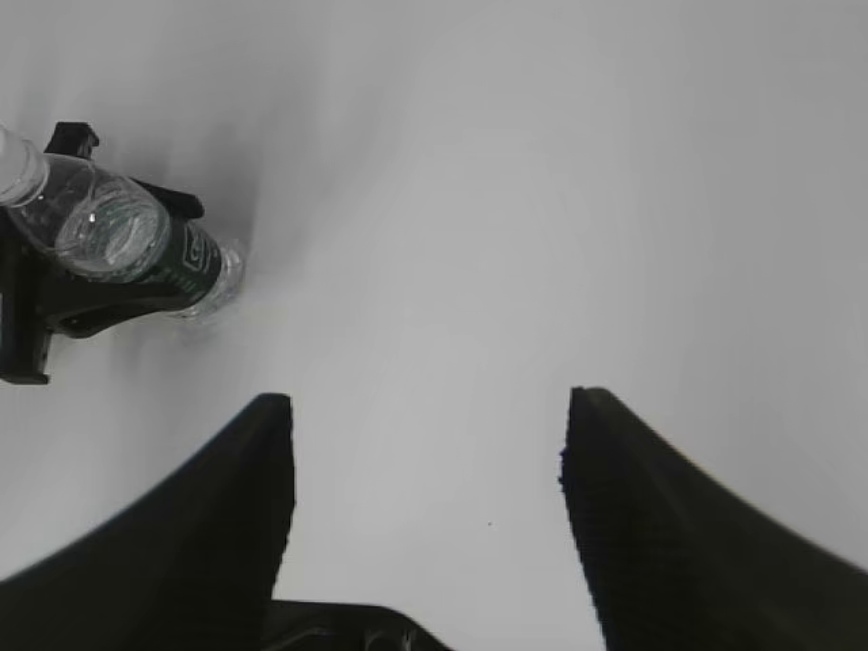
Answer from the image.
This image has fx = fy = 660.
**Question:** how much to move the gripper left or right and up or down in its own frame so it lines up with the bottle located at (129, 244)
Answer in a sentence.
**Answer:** To line the gripper up with the bottle located at (129, 244) in its own frame, it should move 15.3 cm to the left and 4.5 cm down.

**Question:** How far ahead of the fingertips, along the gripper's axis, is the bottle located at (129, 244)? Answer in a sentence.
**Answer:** Along the tool axis, the bottle located at (129, 244) sits beyond the tool tip by 23.5 cm.

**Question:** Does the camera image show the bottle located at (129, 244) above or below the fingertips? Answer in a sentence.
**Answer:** The bottle located at (129, 244) appears above the fingertips in the camera image.

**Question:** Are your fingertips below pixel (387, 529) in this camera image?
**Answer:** No.

